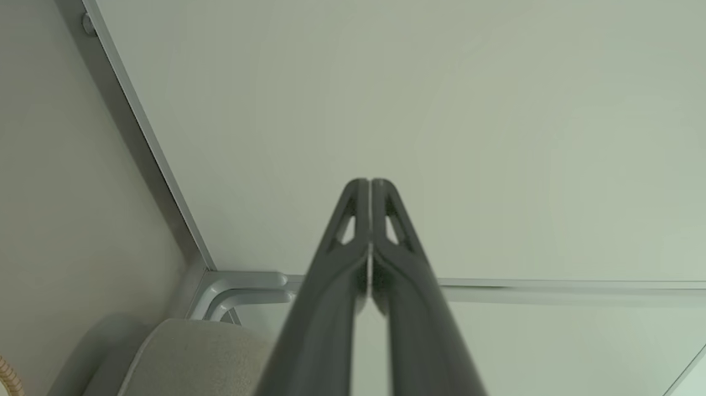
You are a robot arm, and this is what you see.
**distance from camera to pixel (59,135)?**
approximately 58.6 cm

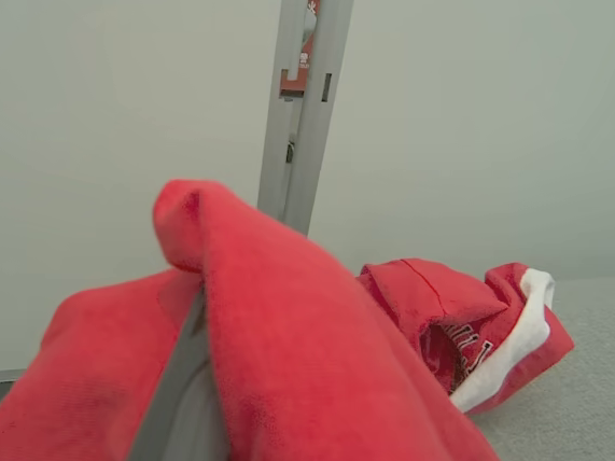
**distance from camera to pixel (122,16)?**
approximately 53.1 cm

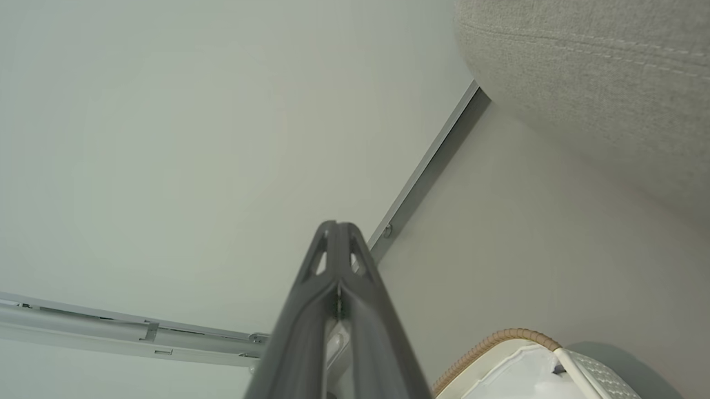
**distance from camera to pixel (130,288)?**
approximately 72.4 cm

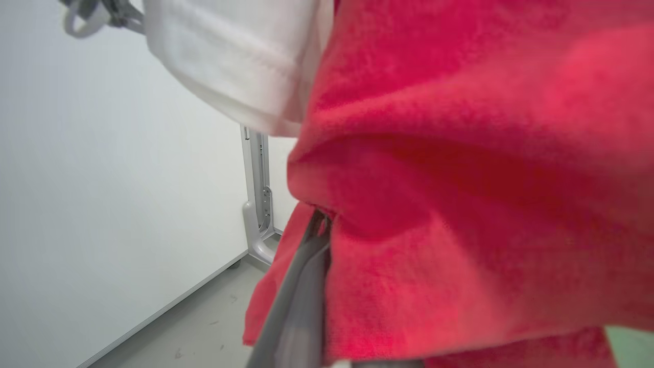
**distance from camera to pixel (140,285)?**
approximately 53.0 cm

